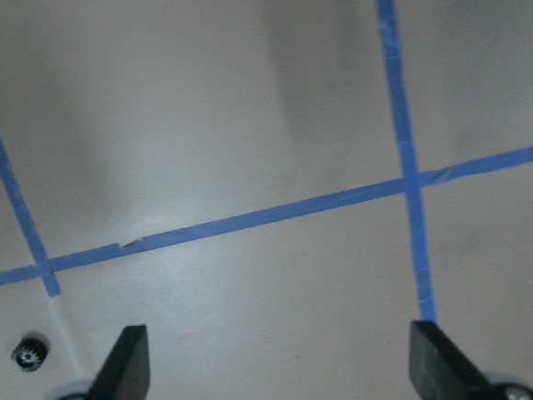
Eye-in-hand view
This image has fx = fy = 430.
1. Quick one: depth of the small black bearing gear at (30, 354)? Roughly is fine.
About 12 in from the camera.
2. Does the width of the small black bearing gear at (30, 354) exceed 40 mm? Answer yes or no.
no
